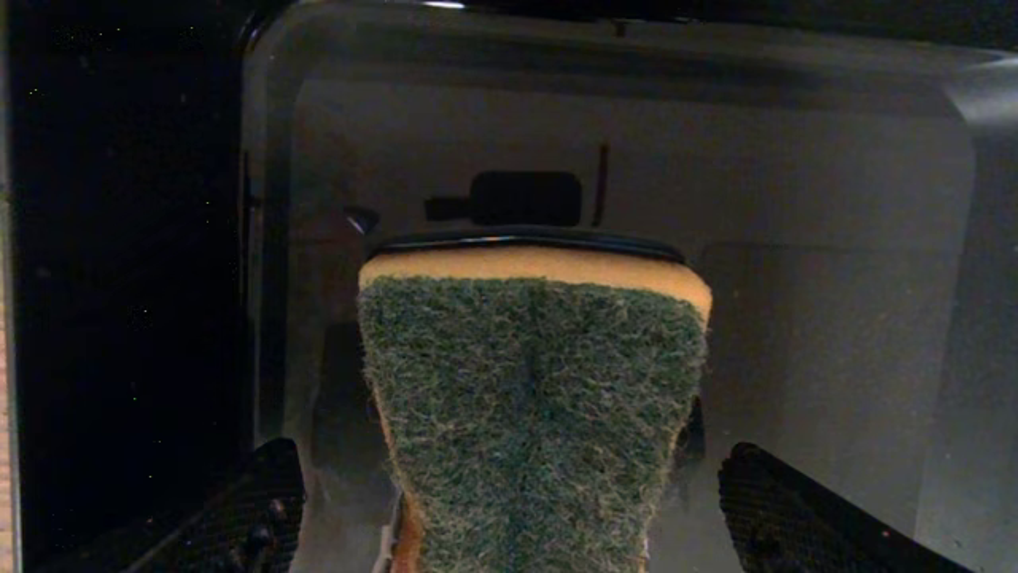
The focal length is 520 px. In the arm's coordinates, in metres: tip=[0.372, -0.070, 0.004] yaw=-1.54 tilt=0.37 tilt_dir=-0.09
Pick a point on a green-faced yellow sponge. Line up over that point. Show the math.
Green-faced yellow sponge: at (533, 397)
Spot straight below the gripper: (507, 469)
Error right in the image ≈ 0.004 m
Error up in the image ≈ 0.018 m
Image right, in the arm's axes = (cos(yaw), sin(yaw)) = (cos(-1.54), sin(-1.54)) = (0.031, -1.000)
Image up, in the arm's axes = (-sin(yaw), cos(yaw)) = (1.000, 0.031)
Move = error right * image right + error up * image up = 0.004 * (0.031, -1.000) + 0.018 * (1.000, 0.031) = (0.018, -0.003) m
Target = tip + move = (0.372, -0.070) + (0.018, -0.003) = (0.390, -0.073) m
Length of the move = sqrt(0.018^2 + (-0.003)^2) = 0.018 m
Already lined up (within 0.02 m)? 0.018 < 0.02, so yes
